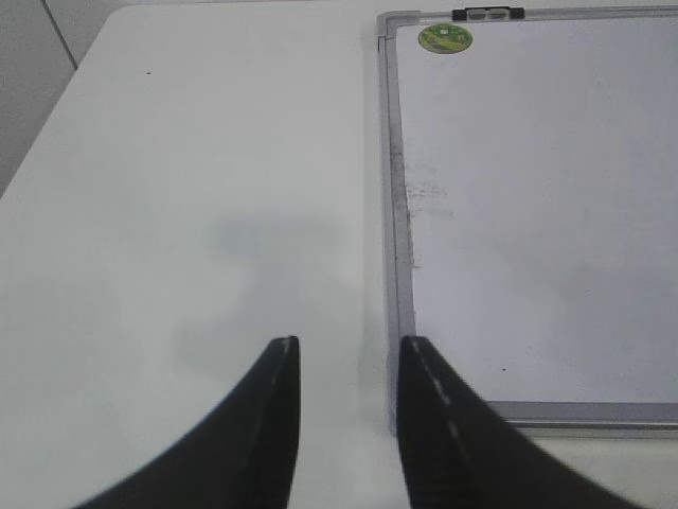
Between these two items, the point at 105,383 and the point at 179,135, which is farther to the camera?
the point at 179,135

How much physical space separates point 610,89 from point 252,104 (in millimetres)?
334

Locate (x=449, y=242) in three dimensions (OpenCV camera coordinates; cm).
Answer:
(8.2, 0.4, 38.4)

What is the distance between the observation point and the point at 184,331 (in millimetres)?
352

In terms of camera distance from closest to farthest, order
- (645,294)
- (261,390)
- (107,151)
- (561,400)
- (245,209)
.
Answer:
(261,390) < (561,400) < (645,294) < (245,209) < (107,151)

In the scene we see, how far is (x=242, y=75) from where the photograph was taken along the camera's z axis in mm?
540

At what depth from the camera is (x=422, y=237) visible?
1.278 feet

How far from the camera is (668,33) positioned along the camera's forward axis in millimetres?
530

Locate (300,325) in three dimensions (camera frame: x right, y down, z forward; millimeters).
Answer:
(-26, 59, 350)

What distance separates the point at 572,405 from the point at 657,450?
4.8 centimetres

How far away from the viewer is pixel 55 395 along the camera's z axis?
32.9cm

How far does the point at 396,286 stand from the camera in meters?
0.364

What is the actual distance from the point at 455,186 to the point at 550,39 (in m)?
0.234

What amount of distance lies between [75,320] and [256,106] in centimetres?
25.4

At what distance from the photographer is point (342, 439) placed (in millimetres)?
301

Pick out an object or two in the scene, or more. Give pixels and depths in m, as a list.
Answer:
- white table (192, 191): 0.437 m

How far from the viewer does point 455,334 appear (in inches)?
13.28

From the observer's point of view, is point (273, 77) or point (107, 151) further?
point (273, 77)
